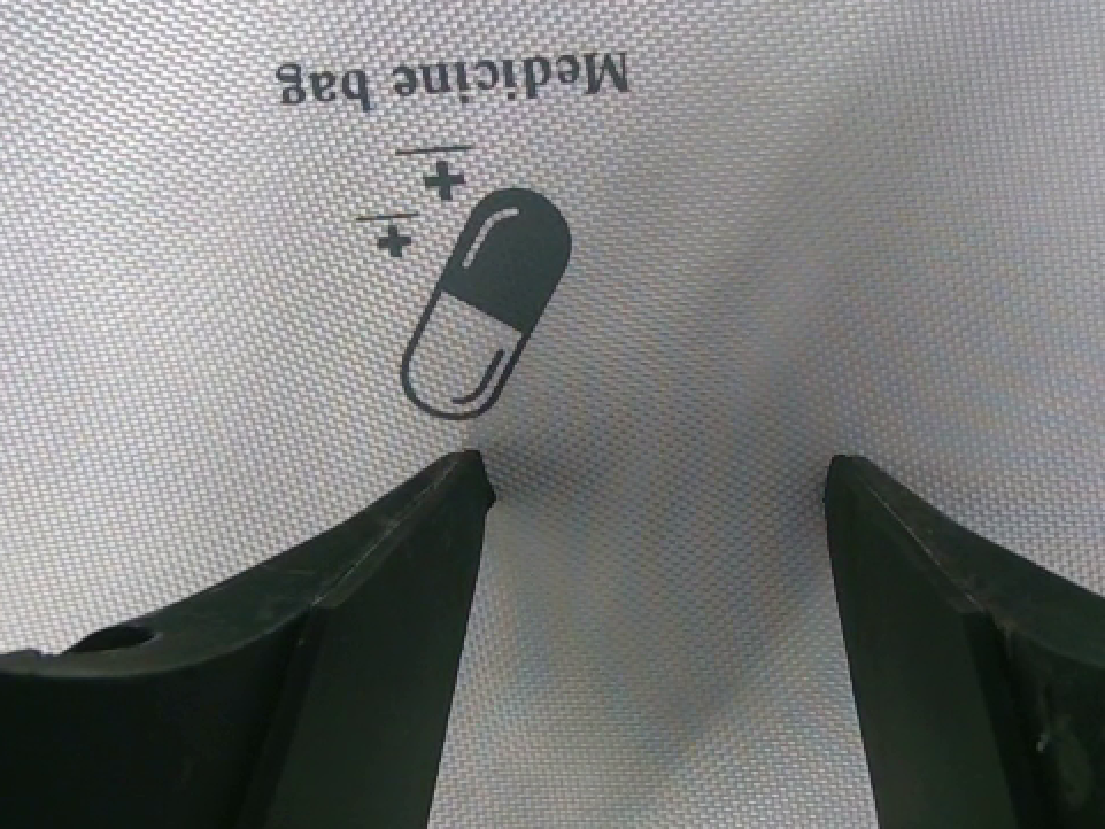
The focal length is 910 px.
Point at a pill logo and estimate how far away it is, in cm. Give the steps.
Position in the image: (506, 262)
Opposite edges: (431, 414), (540, 197)
Span in pixels = √((540 - 431)² + (414 - 197)²) = 243 px
Physical span ≈ 4.0 cm
Depth = focal length · physical span / span in pixels = 910 · 4.0 / 243 = 15.0 cm
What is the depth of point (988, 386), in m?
0.152
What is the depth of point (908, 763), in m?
0.102
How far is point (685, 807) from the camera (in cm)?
16.1
